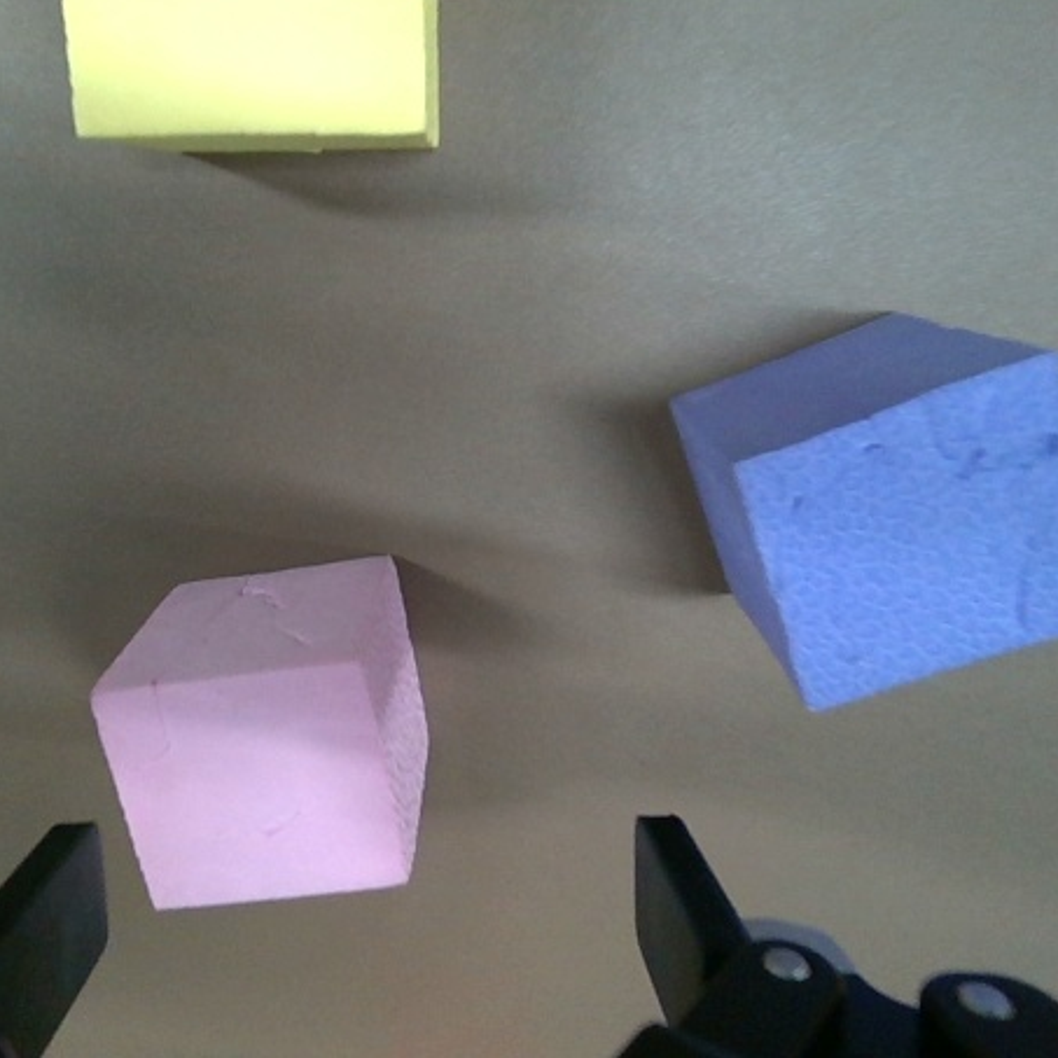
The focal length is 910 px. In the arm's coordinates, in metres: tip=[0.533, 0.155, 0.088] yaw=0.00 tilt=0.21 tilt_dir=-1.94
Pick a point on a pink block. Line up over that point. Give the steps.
Pink block: at (262, 713)
Where the gripper would land: (393, 714)
Error right in the picture ≈ -0.028 m
Error up in the picture ≈ 0.004 m
Picture right, in the arm's axes = (cos(yaw), sin(yaw)) = (cos(0.00), sin(0.00)) = (1.000, 0.000)
Picture up, in the arm's axes = (-sin(yaw), cos(yaw)) = (0.000, 1.000)
Move = error right × picture right + error up × picture up = -0.028 × (1.000, 0.000) + 0.004 × (0.000, 1.000) = (-0.028, 0.004) m
Goal = tip + move = (0.533, 0.155) + (-0.028, 0.004) = (0.505, 0.159) m
Length of the move = √((-0.028)² + 0.004²) = 0.028 m
Lined up already (within 0.02 m)? 0.028 ≥ 0.02, so no
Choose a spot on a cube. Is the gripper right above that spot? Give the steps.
Cube: at (888, 486)
Where the gripper would land: (393, 714)
Error right in the picture ≈ 0.097 m
Error up in the picture ≈ 0.056 m
Picture right, in the arm's axes = (cos(yaw), sin(yaw)) = (cos(0.00), sin(0.00)) = (1.000, 0.000)
Picture up, in the arm's axes = (-sin(yaw), cos(yaw)) = (0.000, 1.000)
Move = error right × picture right + error up × picture up = 0.097 × (1.000, 0.000) + 0.056 × (0.000, 1.000) = (0.097, 0.056) m
Goal = tip + move = (0.533, 0.155) + (0.097, 0.056) = (0.630, 0.211) m
Length of the move = √(0.097² + 0.056²) = 0.112 m
Lined up (within 0.02 m)? 0.112 ≥ 0.02, so no
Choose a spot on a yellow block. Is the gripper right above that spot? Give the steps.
Yellow block: at (209, 43)
Where the gripper would land: (393, 714)
Error right in the picture ≈ -0.028 m
Error up in the picture ≈ 0.135 m
Picture right, in the arm's axes = (cos(yaw), sin(yaw)) = (cos(0.00), sin(0.00)) = (1.000, 0.000)
Picture up, in the arm's axes = (-sin(yaw), cos(yaw)) = (0.000, 1.000)
Move = error right × picture right + error up × picture up = -0.028 × (1.000, 0.000) + 0.135 × (0.000, 1.000) = (-0.028, 0.135) m
Goal = tip + move = (0.533, 0.155) + (-0.028, 0.135) = (0.505, 0.290) m
Length of the move = √((-0.028)² + 0.135²) = 0.138 m
Lined up (within 0.02 m)? 0.138 ≥ 0.02, so no
